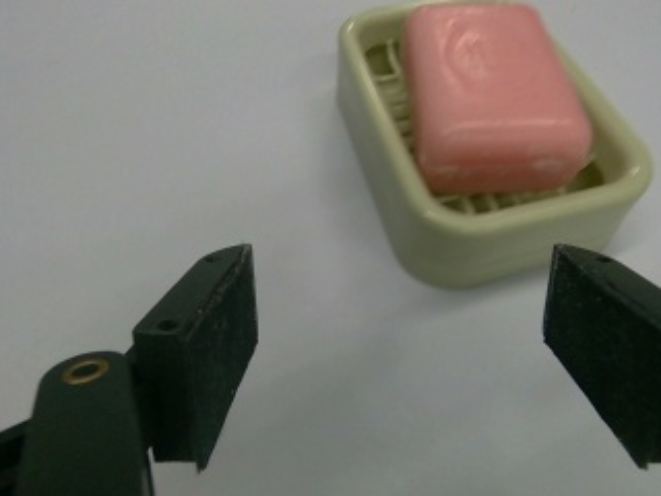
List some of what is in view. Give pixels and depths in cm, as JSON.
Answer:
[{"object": "pink rectangular soap bar", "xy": [494, 98], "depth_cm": 14.2}, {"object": "cream plastic soap dish", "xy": [474, 242], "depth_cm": 13.5}]

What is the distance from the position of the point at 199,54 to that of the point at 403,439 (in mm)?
206

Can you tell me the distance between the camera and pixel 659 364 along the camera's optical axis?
0.066 metres

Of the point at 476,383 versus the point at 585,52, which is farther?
the point at 585,52

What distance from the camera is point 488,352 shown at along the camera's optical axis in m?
0.142

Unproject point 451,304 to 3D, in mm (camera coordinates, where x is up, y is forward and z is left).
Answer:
(-19, 151, -41)

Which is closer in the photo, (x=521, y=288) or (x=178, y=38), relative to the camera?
(x=521, y=288)

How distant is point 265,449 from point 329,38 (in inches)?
7.86

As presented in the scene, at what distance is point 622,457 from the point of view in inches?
4.84

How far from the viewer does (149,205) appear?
0.181m

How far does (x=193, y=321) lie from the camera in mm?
72

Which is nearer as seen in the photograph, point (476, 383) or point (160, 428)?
point (160, 428)

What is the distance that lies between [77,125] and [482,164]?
179 mm

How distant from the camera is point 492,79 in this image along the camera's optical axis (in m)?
0.146

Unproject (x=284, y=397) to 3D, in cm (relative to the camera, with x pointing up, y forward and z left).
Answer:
(-4.6, 13.8, 1.4)

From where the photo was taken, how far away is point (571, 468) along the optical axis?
0.123 meters

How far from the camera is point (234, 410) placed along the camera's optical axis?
0.137 metres

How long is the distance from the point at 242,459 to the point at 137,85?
18.1 cm
